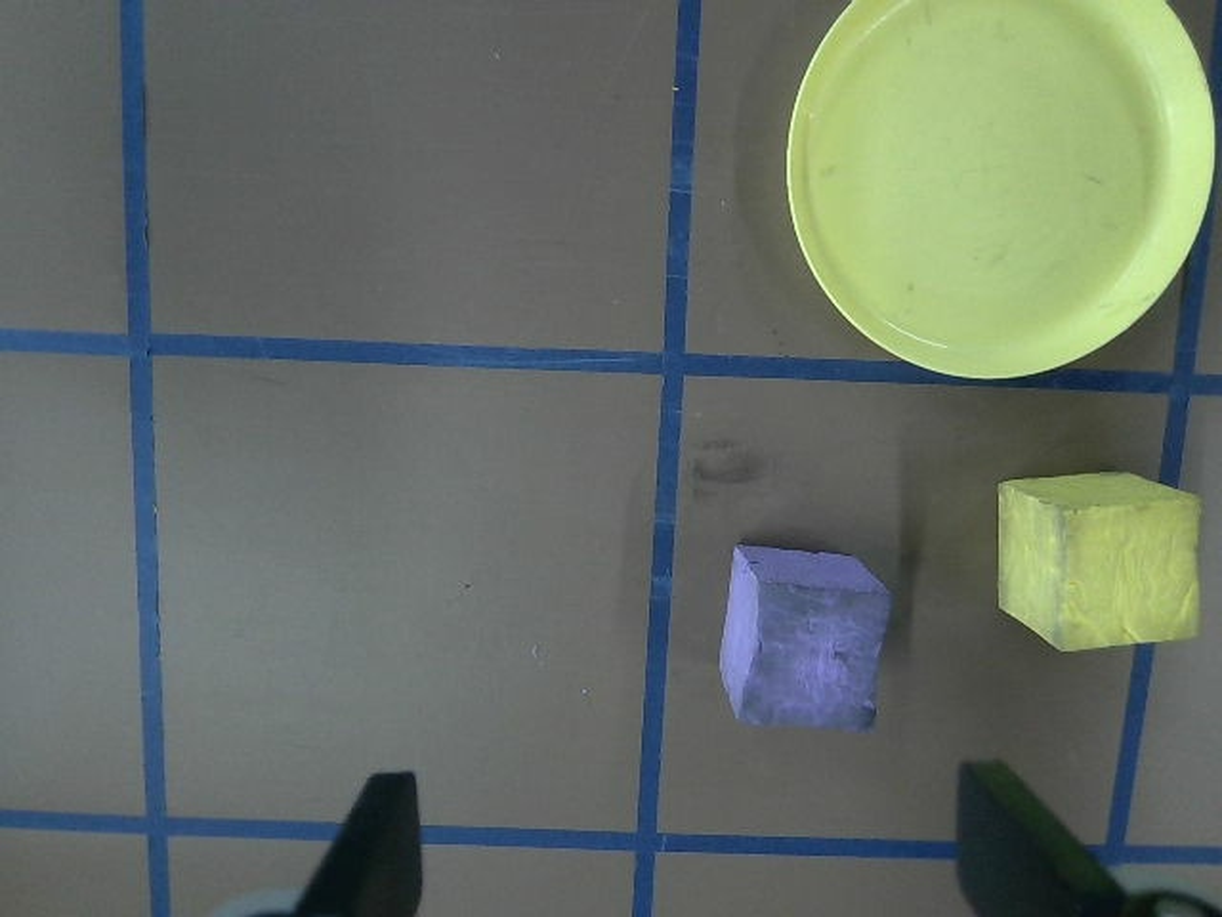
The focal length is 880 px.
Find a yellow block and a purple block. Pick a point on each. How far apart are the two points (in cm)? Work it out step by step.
Yellow block: at (1096, 558), depth ~ 36.6 cm
Purple block: at (806, 637), depth ~ 37.0 cm
Offset across the image ~ 12.4 cm
Depth offset = 37.0 - 36.6 = 0.4 cm
Distance = sqrt(offset across the image**2 + depth offset**2) = sqrt(12.4**2 + 0.4**2) = 12.4 cm
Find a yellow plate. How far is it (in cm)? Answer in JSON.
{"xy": [995, 174], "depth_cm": 39.7}
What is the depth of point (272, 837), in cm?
44.5
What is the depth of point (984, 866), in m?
0.135
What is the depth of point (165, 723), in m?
0.434
